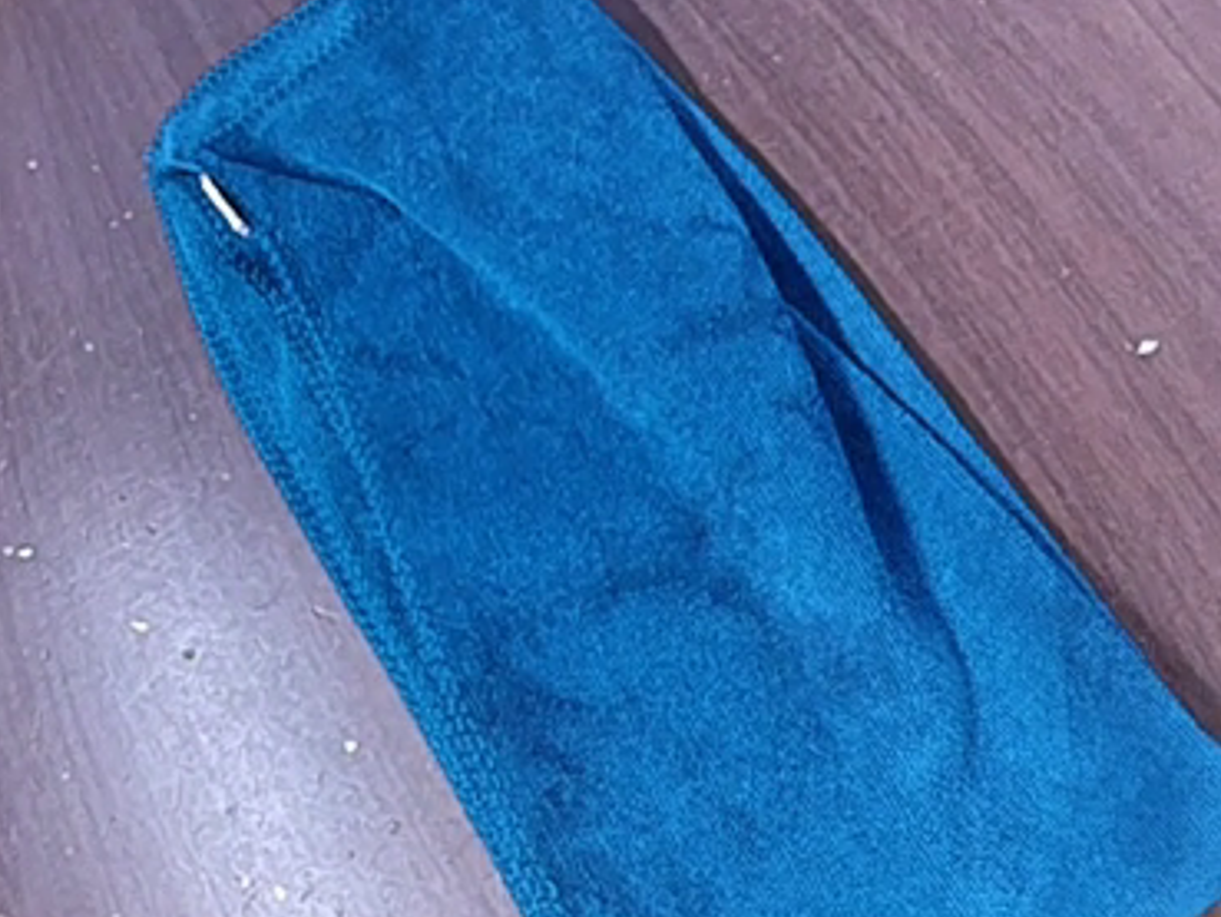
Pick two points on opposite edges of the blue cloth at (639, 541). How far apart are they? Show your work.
Physical size ≈ 14.1 cm
Endpoints: (401, 691), (917, 368)
Size in the image = √((917 - 401)² + (691 - 368)²) = 609 px
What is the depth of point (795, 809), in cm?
22.1
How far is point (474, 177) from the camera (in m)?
0.280
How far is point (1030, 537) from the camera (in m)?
0.222
